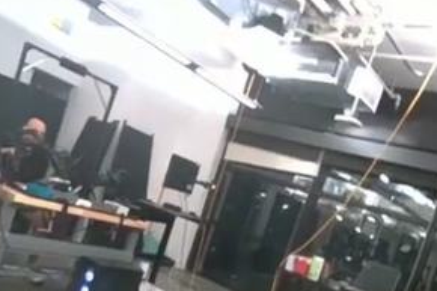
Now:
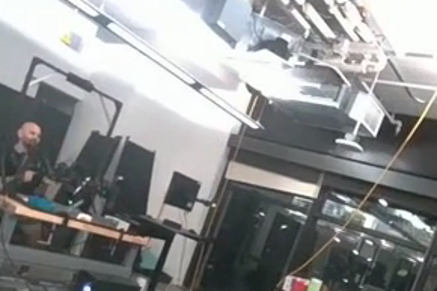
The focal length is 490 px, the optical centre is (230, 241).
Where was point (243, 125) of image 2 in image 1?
[241, 105]
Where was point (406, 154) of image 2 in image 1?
[405, 128]
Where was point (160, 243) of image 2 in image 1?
[161, 227]
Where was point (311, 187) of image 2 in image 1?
[311, 166]
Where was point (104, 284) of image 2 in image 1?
[107, 269]
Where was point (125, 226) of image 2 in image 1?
[125, 211]
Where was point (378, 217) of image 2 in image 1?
[380, 194]
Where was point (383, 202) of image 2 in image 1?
[384, 178]
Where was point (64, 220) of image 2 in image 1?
[63, 207]
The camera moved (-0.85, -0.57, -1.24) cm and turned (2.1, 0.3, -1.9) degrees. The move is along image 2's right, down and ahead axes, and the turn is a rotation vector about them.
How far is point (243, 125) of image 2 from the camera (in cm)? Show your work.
Same point in image 1: (241, 105)
Lens distortion: small
Without the rotation = (241, 105) rotated by (-2.1, -0.3, 1.9) degrees = (243, 125)
Disparity in x = 243 − 243 = 0 px, too small to triangulate
Depth by eye ≈ 610.9 cm
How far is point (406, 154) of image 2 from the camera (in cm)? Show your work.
Same point in image 1: (405, 128)
Lens distortion: small
Without the rotation = (405, 128) rotated by (-2.1, -0.3, 1.9) degrees = (404, 153)
Disparity in x = 404 − 406 = -2 px, too small to triangulate
Depth by eye ≈ 522.1 cm
